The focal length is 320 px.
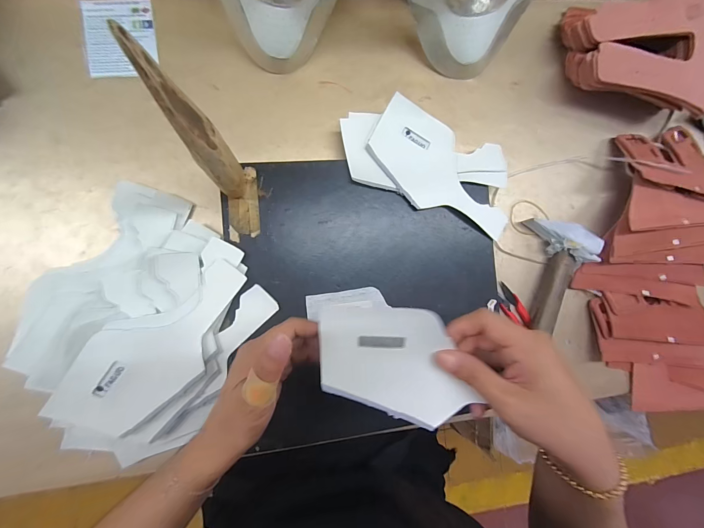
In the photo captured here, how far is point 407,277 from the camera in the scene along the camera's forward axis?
0.364 meters

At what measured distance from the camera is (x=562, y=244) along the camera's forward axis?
38.3cm

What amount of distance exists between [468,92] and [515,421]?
1.239ft

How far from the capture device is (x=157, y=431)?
1.054 feet

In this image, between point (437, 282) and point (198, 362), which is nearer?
point (198, 362)

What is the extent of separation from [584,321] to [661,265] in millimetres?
116

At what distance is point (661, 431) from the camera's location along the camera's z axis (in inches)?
50.35

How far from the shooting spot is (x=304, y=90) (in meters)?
0.381

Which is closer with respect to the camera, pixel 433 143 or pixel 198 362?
pixel 198 362

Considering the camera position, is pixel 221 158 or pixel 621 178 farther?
pixel 621 178

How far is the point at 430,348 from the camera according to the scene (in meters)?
0.240

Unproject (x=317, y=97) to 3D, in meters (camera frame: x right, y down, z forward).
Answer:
(-0.040, -0.198, 0.382)

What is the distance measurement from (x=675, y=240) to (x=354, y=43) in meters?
0.461

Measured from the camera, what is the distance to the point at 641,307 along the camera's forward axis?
395mm

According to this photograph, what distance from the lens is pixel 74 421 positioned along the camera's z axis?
29.3 cm

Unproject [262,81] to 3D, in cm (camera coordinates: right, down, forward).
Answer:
(-10.4, -21.3, 37.4)

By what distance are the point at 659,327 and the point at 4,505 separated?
1622 mm

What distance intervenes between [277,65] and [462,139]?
23.7 centimetres

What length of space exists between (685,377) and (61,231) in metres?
0.771

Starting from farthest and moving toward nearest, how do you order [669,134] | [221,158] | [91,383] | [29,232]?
[669,134] → [29,232] → [91,383] → [221,158]

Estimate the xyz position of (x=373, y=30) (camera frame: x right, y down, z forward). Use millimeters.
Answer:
(26, -279, 383)

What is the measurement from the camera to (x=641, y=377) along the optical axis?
409 millimetres

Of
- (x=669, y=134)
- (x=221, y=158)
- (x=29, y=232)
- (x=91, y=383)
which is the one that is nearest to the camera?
(x=221, y=158)
